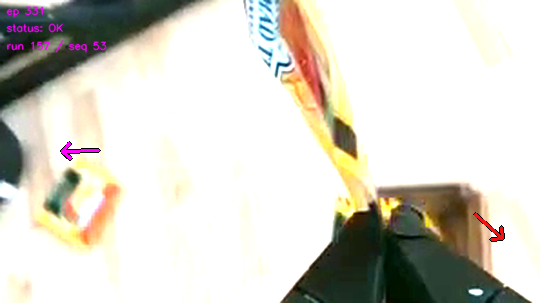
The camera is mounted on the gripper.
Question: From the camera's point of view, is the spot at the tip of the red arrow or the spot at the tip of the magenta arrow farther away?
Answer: The spot at the tip of the magenta arrow.

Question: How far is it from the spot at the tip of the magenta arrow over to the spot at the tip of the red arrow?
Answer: About 40.6 centimetres.

